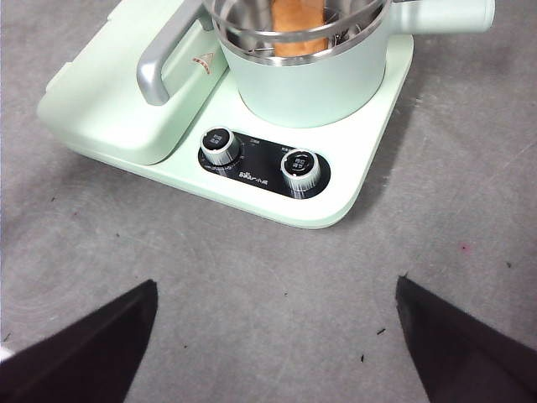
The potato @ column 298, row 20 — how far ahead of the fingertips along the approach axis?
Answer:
Around 25.3cm
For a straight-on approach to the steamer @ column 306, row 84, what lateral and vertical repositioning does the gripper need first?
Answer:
2.6cm right, 4.8cm up
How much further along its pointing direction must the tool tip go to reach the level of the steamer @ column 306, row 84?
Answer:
Around 23.2cm
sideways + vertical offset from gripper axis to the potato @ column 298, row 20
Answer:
1.9cm right, 9.8cm up
